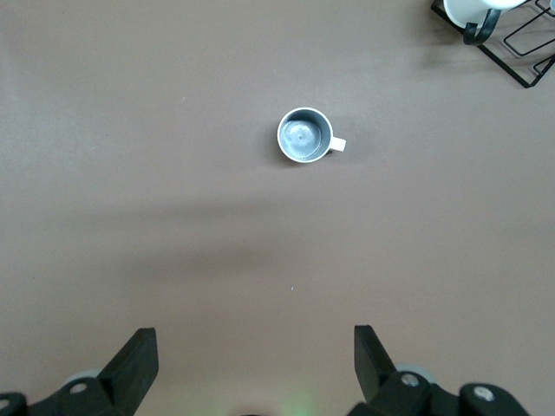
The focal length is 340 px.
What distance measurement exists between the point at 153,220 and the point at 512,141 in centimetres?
66.6

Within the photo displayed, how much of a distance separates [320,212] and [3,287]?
24.65 inches

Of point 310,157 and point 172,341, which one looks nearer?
point 310,157

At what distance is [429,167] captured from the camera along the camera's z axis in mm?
603

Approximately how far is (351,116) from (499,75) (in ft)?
0.866

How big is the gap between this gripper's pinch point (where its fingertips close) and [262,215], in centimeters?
45.8

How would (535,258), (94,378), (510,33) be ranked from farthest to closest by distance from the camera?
(535,258) > (510,33) > (94,378)

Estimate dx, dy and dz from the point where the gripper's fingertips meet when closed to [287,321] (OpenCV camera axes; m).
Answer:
(0.026, 0.159, 0.491)

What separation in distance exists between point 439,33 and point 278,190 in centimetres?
38.1

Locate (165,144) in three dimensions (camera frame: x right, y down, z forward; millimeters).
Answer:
(-204, -116, 595)

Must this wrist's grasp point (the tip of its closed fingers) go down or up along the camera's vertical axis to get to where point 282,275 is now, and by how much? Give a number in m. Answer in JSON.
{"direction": "down", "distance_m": 0.065}

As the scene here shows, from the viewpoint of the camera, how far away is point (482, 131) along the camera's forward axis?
23.28 inches

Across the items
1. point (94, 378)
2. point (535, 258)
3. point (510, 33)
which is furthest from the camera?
point (535, 258)

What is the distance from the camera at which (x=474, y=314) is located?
653 mm

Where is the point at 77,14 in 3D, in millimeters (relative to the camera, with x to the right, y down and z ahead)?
(-339, -327, 557)

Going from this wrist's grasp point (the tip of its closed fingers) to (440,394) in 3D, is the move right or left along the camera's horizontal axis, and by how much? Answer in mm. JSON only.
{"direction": "right", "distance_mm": 60}

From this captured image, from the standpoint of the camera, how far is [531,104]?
0.583 meters

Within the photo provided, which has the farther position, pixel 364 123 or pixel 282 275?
pixel 282 275

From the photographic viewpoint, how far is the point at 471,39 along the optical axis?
1.609 ft

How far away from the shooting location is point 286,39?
0.565 m

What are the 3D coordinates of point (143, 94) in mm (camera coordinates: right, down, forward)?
(-237, -201, 580)

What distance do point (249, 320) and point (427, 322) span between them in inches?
13.82

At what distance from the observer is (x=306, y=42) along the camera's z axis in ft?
1.856

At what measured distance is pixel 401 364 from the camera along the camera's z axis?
26.07 inches

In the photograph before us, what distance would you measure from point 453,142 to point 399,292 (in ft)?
0.969

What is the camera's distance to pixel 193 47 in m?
0.566

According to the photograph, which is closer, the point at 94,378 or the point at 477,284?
the point at 94,378
